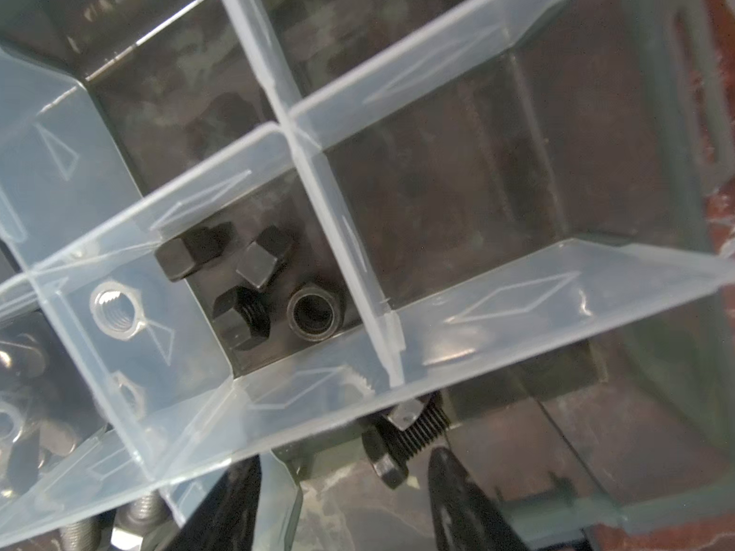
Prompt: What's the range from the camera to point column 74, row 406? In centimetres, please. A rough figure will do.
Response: 13cm

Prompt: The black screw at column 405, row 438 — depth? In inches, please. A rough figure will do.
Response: 5in

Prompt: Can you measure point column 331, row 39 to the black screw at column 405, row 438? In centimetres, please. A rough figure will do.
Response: 14cm

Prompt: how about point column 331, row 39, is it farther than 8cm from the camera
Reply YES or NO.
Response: YES

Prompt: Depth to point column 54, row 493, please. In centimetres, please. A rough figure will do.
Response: 11cm

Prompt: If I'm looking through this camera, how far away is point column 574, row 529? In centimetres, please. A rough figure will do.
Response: 10cm

